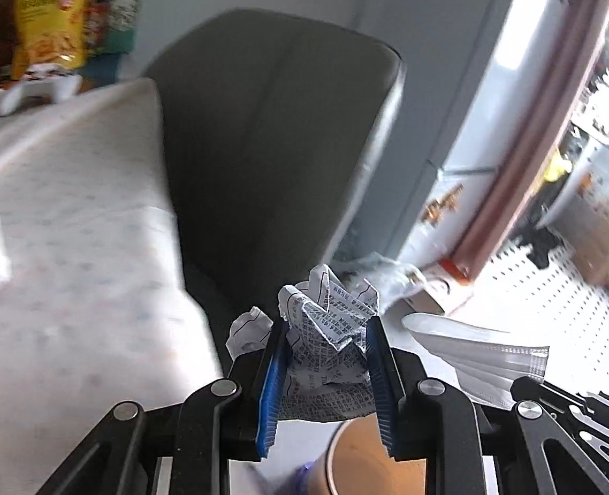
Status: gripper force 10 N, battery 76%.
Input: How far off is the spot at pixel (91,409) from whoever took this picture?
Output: Roughly 5.2 inches
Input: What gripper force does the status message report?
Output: The reported gripper force is 10 N.
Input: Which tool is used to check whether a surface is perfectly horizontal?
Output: A spirit level
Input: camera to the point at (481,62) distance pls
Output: Roughly 25.3 inches
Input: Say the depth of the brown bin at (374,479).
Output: Roughly 22.3 inches
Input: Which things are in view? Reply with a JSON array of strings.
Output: ["gripper", "crumpled printed paper", "round open container", "chair", "covered table", "snack packets", "clear plastic bag"]
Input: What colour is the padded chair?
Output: Dark grey
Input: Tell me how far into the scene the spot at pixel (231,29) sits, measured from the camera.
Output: Roughly 17.7 inches
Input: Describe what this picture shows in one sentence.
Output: A black gripper holds a crumpled piece of printed paper above a round open container, with a chair and a covered table nearby.
